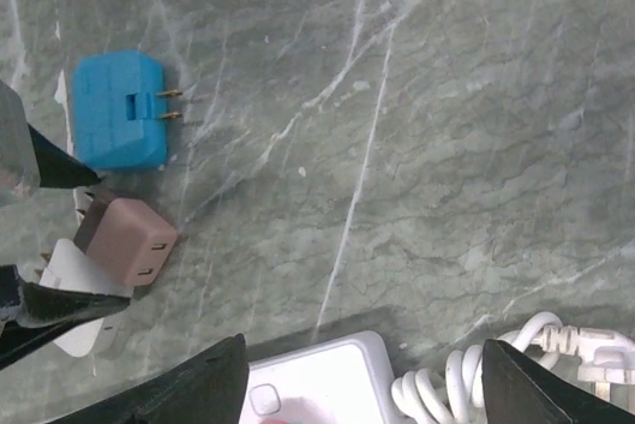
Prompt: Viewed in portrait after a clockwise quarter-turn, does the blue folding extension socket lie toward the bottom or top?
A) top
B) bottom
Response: A

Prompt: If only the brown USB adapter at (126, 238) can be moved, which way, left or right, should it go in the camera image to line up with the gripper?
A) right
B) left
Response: A

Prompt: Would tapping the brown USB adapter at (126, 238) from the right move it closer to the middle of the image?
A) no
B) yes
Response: A

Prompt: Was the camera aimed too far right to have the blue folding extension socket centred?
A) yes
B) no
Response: A

